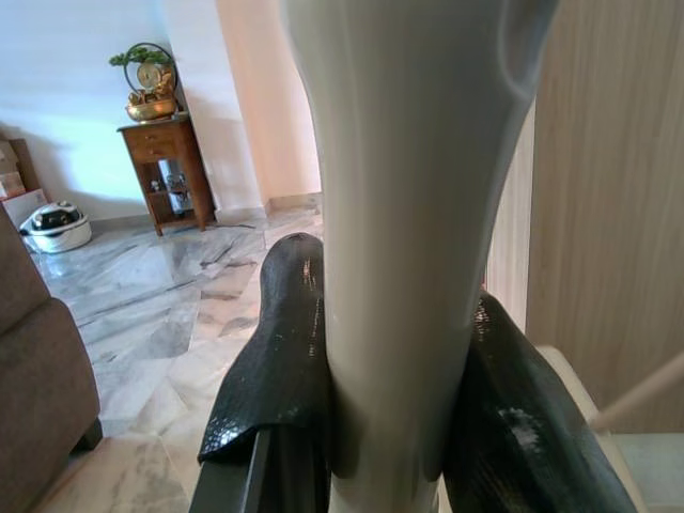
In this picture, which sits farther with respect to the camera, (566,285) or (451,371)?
(566,285)

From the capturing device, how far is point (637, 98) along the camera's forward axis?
0.723m

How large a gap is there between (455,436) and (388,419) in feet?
0.042

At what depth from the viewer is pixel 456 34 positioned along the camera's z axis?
0.199 ft

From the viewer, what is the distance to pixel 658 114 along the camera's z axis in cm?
72.6

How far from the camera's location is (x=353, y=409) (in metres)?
0.064

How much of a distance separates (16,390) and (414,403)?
1.103 meters

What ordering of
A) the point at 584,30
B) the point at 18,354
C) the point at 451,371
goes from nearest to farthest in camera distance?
the point at 451,371, the point at 584,30, the point at 18,354

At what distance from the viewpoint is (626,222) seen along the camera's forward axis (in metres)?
0.791

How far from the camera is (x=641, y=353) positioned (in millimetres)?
885

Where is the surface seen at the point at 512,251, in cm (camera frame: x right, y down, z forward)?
(36.7, -0.3, 95.7)

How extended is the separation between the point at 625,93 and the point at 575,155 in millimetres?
120

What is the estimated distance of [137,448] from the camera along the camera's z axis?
1.161m

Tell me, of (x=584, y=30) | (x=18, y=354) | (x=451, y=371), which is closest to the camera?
(x=451, y=371)

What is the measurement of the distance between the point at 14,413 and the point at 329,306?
3.636 ft

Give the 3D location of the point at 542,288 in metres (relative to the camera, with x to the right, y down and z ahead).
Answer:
(0.389, 0.069, 0.858)

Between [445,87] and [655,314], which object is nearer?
[445,87]

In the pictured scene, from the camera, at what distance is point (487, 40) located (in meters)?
0.062

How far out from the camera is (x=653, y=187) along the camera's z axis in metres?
0.764

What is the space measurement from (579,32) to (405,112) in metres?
0.798

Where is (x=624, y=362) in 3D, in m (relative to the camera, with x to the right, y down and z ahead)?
(0.580, 0.229, 0.899)

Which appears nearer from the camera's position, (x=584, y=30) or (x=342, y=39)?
(x=342, y=39)

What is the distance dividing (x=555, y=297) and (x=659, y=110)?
37.1 centimetres
